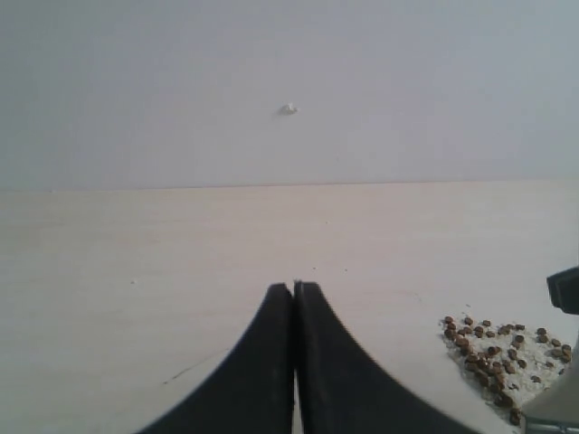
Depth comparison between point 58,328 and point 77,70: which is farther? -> Point 77,70
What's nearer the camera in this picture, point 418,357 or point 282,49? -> Point 418,357
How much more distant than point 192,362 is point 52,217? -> 19.8 cm
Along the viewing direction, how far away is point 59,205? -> 61.2 cm
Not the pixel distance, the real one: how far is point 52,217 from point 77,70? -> 19.1 cm
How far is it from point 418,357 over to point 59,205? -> 49.5 cm
